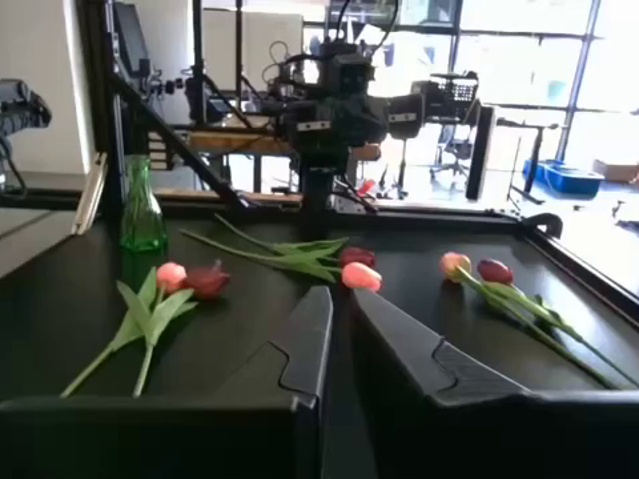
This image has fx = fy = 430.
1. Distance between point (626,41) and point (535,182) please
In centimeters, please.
168.6
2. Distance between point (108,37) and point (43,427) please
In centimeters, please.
77.1
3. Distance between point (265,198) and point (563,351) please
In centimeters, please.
56.2
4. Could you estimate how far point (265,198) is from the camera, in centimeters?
83.0
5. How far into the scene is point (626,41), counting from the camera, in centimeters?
445.6
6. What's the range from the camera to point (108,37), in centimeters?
65.7
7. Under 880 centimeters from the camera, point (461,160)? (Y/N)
Y
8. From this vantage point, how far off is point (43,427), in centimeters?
3.2
